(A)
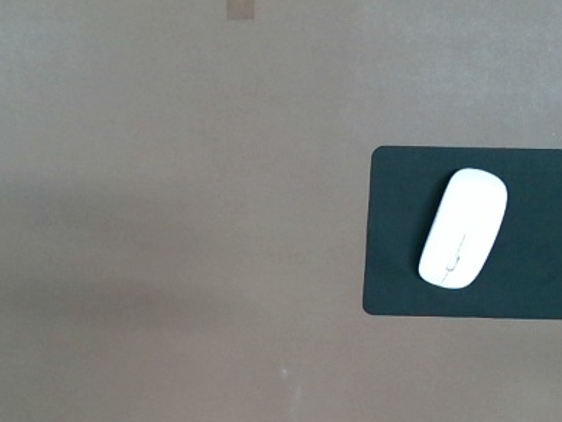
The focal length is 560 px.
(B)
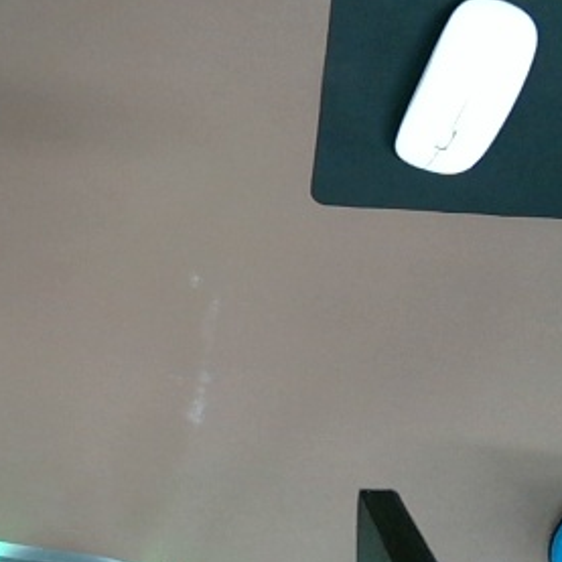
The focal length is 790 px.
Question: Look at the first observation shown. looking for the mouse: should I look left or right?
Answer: Right.

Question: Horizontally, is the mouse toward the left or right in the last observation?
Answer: Right.

